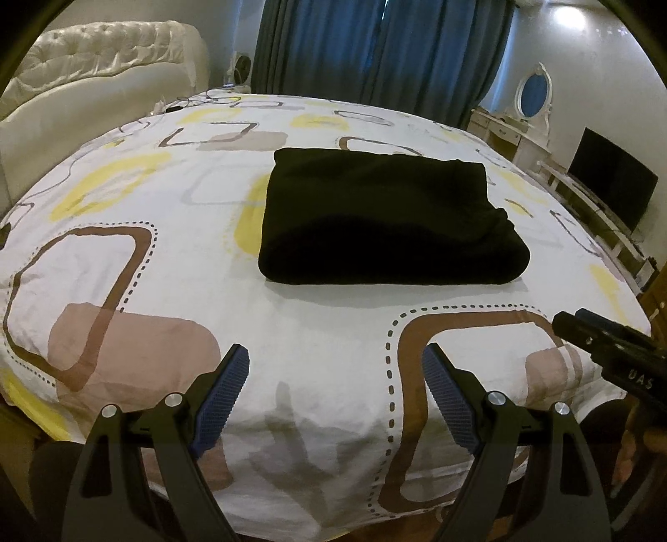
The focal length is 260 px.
whether point x=258, y=139 is farther from the viewer than point x=184, y=167
Answer in JSON.
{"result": true}
Does the gap between the lens and point x=267, y=217 exceed 10 centimeters? Answer in JSON.
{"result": true}
Which is nearer to the camera, would you say: point x=399, y=69 or point x=444, y=304? Answer in JSON.
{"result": "point x=444, y=304"}
Check whether the distance from the camera to point x=520, y=271 exceeds 60 centimeters. Answer in JSON.
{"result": false}
the depth at point x=352, y=202? Report lengths in cm. No need to be exact. Answer in JSON.
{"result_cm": 26}
